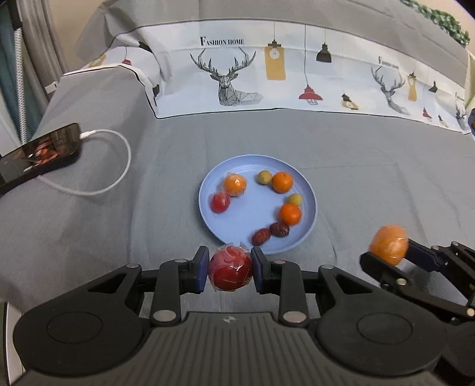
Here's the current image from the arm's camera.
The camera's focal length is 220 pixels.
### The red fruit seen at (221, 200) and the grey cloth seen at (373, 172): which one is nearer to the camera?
The red fruit

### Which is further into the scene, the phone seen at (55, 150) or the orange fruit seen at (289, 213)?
The orange fruit

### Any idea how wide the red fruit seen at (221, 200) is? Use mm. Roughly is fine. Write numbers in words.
Thirty millimetres

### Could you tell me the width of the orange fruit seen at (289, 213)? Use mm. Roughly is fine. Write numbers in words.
Thirty-seven millimetres

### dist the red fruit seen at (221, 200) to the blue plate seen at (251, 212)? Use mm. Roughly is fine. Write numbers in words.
Fifty-six millimetres

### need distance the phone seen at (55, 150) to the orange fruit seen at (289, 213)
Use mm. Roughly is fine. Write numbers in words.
Three hundred sixty-three millimetres

